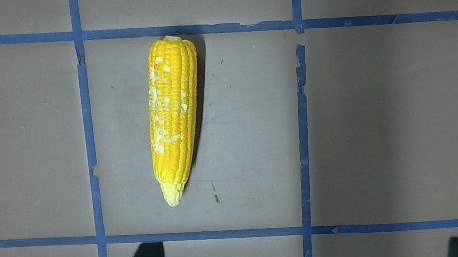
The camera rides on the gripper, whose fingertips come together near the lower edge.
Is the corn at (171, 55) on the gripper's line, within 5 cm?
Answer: No
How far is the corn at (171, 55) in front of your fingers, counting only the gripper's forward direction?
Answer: 30.5 cm
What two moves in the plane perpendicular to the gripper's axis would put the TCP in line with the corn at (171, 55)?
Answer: 10.9 cm to the left; 5.2 cm up
